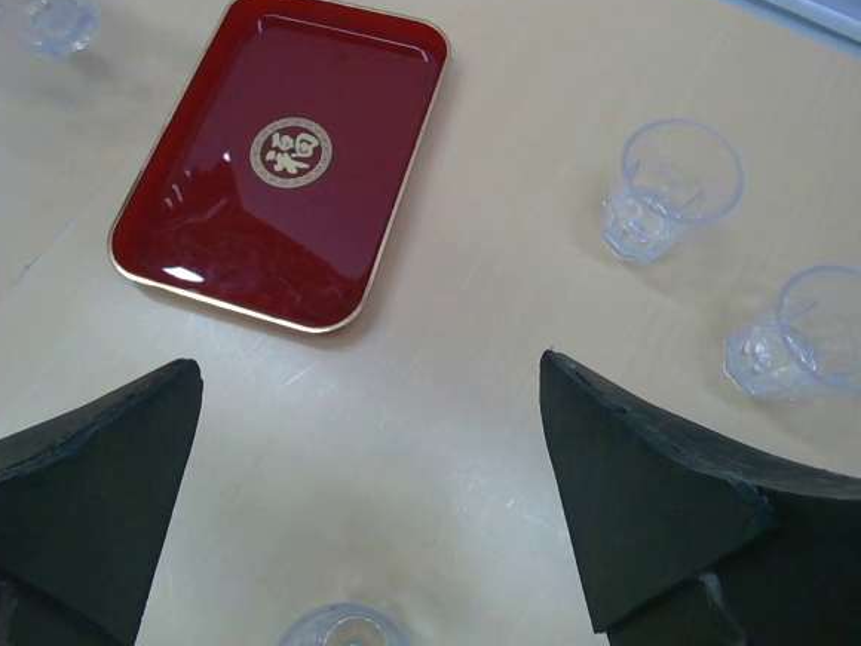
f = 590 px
Q1. How wide should I open the fingers to get around the dark red tray?
A1. Just about 16.5 centimetres.

